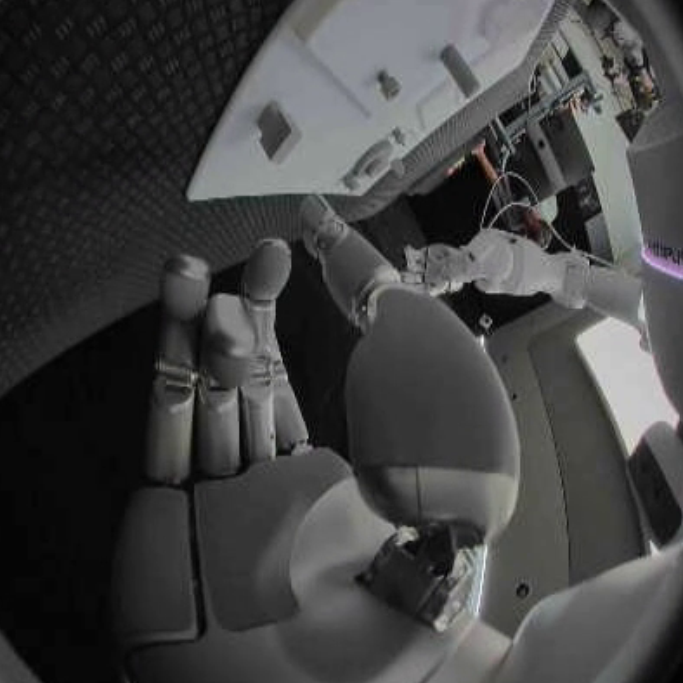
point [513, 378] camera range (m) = 2.289
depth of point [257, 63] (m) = 0.076
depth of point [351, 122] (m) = 0.178
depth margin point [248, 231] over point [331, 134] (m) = 0.077
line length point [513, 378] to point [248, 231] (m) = 2.951
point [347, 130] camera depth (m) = 0.189
